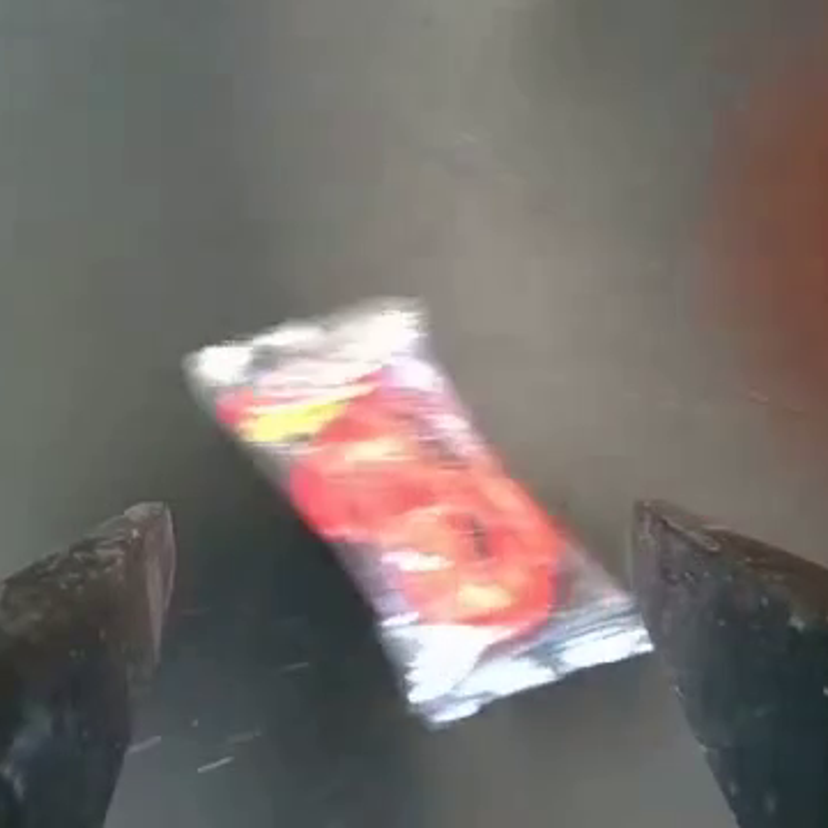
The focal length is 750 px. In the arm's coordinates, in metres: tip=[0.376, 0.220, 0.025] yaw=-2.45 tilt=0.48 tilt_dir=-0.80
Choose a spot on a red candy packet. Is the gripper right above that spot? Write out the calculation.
Red candy packet: pixel (507, 610)
Going straight down, the gripper lands at: (407, 527)
Error right in the picture ~ 0.017 m
Error up in the picture ~ -0.014 m
Picture right, in the arm's axes = (cos(yaw), sin(yaw)) = (cos(-2.45), sin(-2.45)) = (-0.770, -0.638)
Picture up, in the arm's axes = (-sin(yaw), cos(yaw)) = (0.638, -0.770)
Move = error right * picture right + error up * picture up = 0.017 * (-0.770, -0.638) + (-0.014) * (0.638, -0.770) = (-0.022, 0.000) m
New position = tip + move = (0.376, 0.220) + (-0.022, 0.000) = (0.354, 0.220) m
Length of the move = sqrt((-0.022)**2 + 0.000**2) = 0.022 m
Lined up (within 0.02 m)? 0.022 >= 0.02, so no
